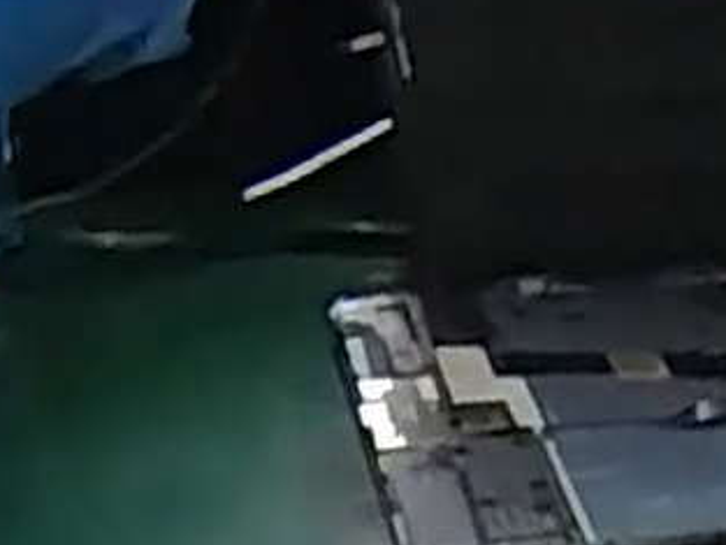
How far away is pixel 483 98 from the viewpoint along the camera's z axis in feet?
2.544

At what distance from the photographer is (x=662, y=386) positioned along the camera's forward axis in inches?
20.08

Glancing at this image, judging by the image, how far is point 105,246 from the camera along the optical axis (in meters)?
0.942

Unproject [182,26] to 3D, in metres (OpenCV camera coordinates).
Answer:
(-0.080, -0.109, 0.822)

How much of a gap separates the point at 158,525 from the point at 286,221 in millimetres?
204

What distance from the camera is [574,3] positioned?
27.84 inches

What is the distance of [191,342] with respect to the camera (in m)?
0.848

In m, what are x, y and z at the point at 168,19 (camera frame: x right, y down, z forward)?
(-0.085, -0.110, 0.806)

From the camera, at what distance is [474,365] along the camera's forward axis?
52.8cm

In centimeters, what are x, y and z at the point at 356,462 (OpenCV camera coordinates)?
(-0.3, 7.5, 72.8)

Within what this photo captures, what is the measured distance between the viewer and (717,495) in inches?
18.00

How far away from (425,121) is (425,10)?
0.106 meters

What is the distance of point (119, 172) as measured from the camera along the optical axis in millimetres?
900

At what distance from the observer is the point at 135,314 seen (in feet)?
2.860

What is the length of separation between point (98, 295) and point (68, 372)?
2.47 inches
